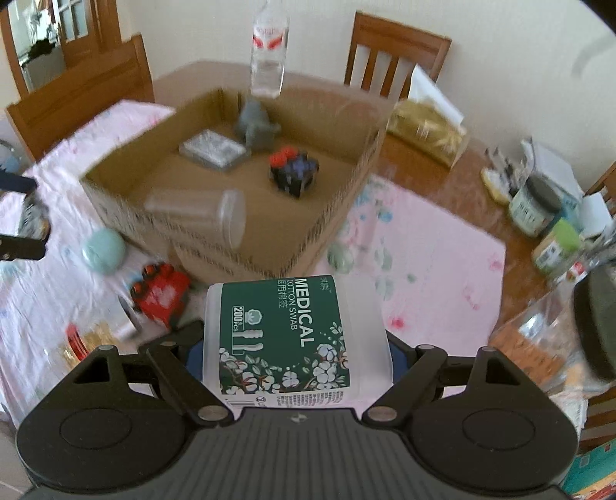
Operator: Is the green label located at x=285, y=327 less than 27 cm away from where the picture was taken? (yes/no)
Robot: Yes.
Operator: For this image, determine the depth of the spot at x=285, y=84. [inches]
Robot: 20.8 in.
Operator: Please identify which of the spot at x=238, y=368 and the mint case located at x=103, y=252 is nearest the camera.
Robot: The spot at x=238, y=368.
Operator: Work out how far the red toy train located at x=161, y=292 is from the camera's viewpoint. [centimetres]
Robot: 22.6 cm.
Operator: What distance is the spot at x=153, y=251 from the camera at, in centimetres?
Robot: 25.7 cm.
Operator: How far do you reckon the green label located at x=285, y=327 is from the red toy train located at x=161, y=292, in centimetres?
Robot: 16.0 cm.
